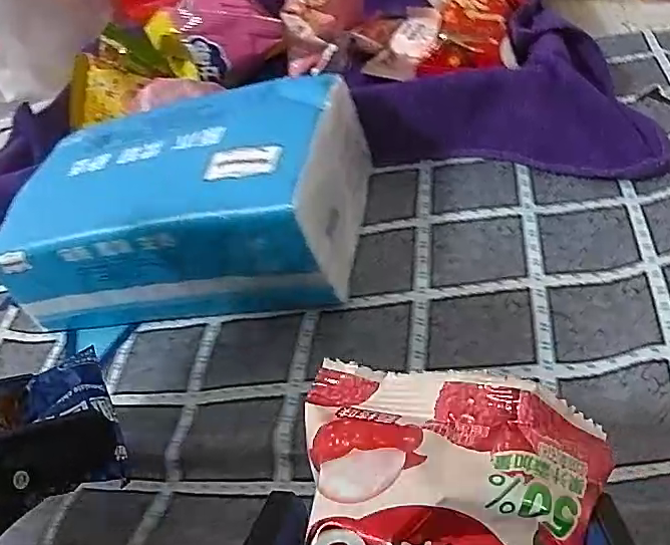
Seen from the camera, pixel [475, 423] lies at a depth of eleven centimetres.
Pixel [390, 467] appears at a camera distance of ten centimetres.
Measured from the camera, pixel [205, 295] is twenty-four centimetres away.
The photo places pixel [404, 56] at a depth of thirty-three centimetres.
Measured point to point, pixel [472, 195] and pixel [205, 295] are twelve centimetres apart.
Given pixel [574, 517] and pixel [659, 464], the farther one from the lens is pixel [659, 464].
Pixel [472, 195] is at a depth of twenty-six centimetres.
